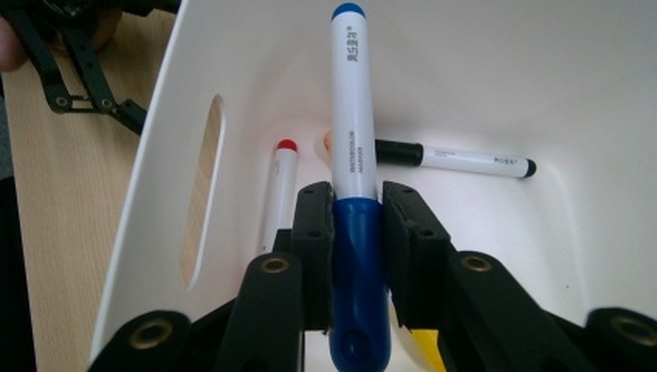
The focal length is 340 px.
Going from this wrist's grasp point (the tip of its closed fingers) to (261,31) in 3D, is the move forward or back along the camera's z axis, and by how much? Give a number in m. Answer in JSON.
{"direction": "forward", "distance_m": 0.047}

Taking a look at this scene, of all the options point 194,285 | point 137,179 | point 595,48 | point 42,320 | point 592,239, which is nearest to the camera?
point 137,179

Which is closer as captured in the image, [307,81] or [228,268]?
[228,268]

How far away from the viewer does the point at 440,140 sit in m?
0.25

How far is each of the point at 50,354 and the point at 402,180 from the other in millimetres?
249

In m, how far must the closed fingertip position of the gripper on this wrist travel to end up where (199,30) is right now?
0.08

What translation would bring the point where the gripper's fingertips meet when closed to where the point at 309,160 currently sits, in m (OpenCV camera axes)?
(-0.023, -0.025, 0.137)

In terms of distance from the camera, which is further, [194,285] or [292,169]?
[292,169]

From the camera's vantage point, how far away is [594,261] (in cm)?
23.2

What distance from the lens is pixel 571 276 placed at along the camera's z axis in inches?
9.43

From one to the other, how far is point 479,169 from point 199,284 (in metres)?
0.21

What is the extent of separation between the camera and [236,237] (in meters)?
0.19

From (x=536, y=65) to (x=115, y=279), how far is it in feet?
0.71

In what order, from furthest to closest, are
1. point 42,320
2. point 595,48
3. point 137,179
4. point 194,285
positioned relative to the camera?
point 42,320
point 595,48
point 194,285
point 137,179

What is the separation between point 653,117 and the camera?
19.2cm

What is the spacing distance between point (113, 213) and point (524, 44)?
27.0cm

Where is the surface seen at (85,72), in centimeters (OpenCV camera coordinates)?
(-14.2, -6.7, 19.7)

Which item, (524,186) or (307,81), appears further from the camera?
(524,186)

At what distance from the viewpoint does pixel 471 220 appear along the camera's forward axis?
248mm

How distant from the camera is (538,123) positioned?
232 millimetres

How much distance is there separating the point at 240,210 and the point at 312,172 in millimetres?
66

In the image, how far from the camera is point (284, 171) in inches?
9.14

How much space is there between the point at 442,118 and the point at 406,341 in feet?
0.50

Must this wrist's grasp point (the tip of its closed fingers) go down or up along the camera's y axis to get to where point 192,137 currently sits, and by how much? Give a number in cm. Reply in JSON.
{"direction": "up", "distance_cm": 2.4}

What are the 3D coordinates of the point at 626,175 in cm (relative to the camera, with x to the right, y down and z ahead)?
(19.0, -0.6, 21.3)

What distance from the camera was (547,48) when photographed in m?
0.17

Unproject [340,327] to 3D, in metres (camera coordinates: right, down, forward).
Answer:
(0.003, 0.037, 0.088)
